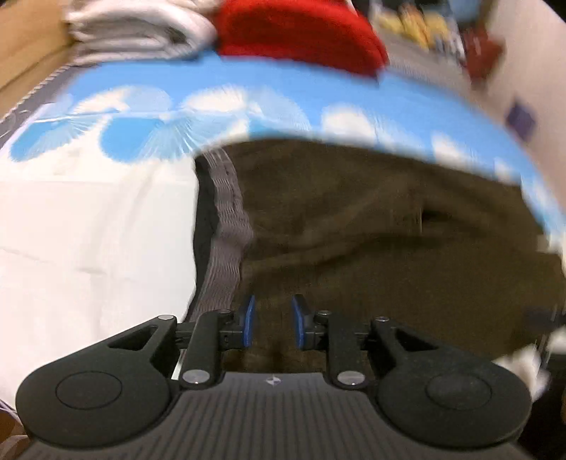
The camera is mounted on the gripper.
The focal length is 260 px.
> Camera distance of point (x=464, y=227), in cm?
32.9 cm
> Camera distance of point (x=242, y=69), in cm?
61.8 cm
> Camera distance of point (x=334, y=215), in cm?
29.6 cm
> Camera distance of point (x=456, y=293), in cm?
27.2 cm
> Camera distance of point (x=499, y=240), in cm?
33.6 cm
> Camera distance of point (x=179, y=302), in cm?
24.9 cm
